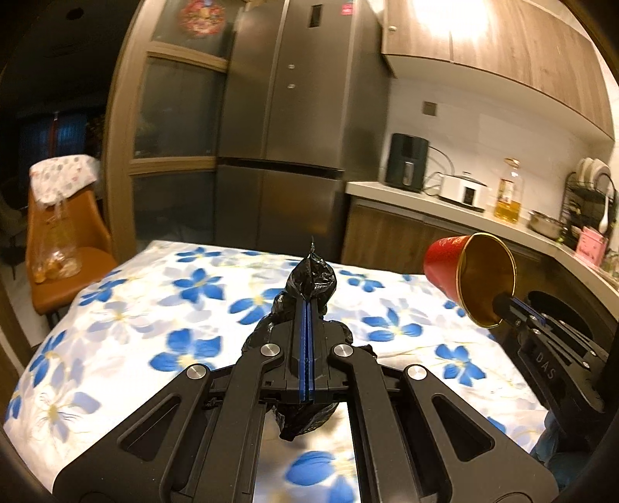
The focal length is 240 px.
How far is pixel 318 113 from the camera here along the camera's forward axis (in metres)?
0.821

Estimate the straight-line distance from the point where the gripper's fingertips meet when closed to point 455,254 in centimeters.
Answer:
11.3

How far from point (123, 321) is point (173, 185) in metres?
1.020

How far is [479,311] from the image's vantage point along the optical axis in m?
0.159

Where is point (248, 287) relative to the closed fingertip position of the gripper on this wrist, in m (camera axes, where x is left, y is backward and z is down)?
(0.100, -0.266, 0.036)

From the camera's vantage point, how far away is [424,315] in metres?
0.390

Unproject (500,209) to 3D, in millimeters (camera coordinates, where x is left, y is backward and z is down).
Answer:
(-1023, -928, -194)

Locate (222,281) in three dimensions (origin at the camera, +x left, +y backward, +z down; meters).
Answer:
(0.151, -0.399, 0.062)

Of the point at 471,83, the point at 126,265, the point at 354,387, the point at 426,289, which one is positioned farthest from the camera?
the point at 471,83

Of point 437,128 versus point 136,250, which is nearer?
point 136,250

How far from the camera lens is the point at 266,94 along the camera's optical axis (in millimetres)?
906

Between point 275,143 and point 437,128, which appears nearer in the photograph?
point 275,143

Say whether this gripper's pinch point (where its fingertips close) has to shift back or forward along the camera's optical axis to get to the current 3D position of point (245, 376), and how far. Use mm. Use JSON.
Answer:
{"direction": "back", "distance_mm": 65}

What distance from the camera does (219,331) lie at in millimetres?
282

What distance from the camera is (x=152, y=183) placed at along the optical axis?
942mm

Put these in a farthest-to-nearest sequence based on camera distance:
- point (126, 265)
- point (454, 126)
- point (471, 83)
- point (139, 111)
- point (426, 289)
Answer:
point (454, 126) → point (471, 83) → point (139, 111) → point (426, 289) → point (126, 265)

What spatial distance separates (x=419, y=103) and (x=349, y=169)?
801 millimetres

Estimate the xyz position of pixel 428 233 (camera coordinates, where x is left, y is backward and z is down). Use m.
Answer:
(-0.489, -0.861, -0.052)

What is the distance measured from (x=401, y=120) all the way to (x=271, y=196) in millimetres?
968

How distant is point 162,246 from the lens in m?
0.508

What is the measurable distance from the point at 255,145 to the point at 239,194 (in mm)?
262

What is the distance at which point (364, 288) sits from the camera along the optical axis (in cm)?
45.1

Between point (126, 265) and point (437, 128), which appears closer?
point (126, 265)

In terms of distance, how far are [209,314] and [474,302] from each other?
326mm

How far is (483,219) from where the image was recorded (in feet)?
2.354

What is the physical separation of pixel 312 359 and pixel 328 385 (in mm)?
14

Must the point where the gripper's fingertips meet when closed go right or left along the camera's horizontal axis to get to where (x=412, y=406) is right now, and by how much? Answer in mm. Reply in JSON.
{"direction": "right", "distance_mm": 33}
